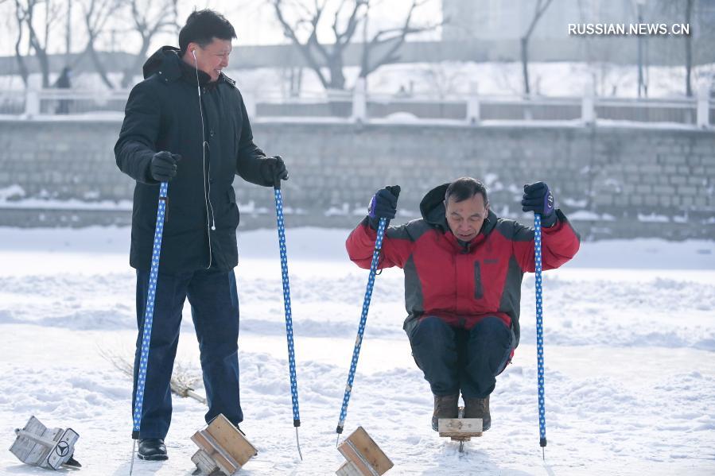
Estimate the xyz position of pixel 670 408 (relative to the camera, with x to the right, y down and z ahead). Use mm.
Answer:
(1526, 829, 4891)

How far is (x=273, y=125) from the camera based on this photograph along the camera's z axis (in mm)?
23641

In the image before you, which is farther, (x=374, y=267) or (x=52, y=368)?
(x=52, y=368)

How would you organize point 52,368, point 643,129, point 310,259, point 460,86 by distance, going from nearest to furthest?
point 52,368, point 310,259, point 643,129, point 460,86

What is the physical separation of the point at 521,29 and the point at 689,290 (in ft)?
177

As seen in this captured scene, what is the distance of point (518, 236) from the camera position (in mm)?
4164

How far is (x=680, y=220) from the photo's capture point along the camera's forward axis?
21.8 meters

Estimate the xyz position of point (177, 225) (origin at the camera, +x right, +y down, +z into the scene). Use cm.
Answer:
(-72, -5, 400)

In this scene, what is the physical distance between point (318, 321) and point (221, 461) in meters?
4.48

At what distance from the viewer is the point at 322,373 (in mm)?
5691

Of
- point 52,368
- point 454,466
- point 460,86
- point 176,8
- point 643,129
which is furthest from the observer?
point 460,86

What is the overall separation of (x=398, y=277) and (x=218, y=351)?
282 inches

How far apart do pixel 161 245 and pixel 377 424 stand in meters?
1.36

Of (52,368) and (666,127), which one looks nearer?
(52,368)

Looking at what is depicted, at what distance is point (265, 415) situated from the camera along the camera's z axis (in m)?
4.74

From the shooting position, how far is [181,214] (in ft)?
13.2

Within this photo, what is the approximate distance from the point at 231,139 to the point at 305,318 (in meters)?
4.14

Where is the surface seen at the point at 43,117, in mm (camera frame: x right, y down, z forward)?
(-7616, -2931, 24344)

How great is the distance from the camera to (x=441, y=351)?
3920 millimetres

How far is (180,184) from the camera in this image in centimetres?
402

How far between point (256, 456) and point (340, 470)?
1.82 feet

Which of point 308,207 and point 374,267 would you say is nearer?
point 374,267

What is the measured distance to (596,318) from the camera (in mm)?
8617
